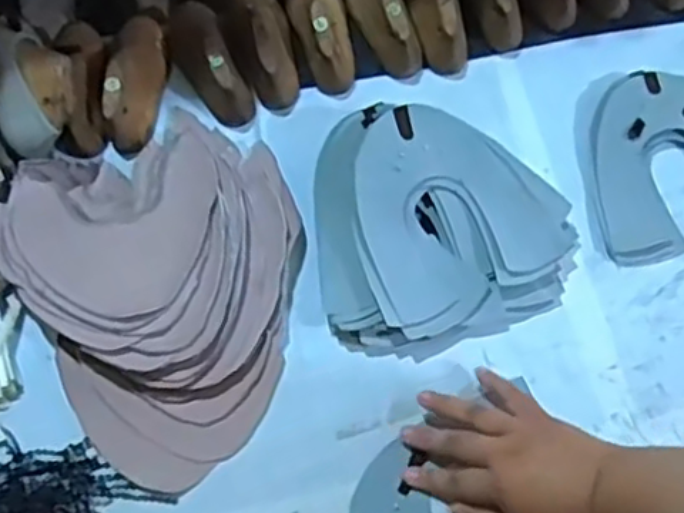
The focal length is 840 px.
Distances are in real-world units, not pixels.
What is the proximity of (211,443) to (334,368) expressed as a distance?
4.38 inches

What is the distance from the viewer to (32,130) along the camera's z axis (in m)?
0.702

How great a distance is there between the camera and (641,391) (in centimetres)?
64.4

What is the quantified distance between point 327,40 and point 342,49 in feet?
0.074

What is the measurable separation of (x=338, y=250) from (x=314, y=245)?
0.098ft

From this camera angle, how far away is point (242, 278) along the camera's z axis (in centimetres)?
67.3

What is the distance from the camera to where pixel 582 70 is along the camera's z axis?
77.4 cm

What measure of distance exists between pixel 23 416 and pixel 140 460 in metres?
0.105

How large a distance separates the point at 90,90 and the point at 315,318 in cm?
28.5

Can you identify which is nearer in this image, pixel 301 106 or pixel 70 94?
pixel 70 94

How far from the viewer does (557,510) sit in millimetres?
557

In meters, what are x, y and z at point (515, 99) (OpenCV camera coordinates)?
(0.161, -0.144, 0.773)

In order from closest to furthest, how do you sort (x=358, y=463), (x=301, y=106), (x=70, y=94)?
(x=358, y=463), (x=70, y=94), (x=301, y=106)

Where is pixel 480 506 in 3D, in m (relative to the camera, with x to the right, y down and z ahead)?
(0.102, 0.183, 0.594)

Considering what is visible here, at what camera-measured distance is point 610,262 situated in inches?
27.49

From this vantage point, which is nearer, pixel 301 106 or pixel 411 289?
pixel 411 289

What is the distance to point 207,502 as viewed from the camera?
634 millimetres

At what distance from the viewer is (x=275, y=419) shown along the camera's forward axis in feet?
2.158

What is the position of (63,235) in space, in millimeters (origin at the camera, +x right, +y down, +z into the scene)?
(-218, -15, 690)

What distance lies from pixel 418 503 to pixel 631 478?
0.169m

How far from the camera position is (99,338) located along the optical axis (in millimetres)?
646

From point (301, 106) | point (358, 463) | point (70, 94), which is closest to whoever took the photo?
point (358, 463)
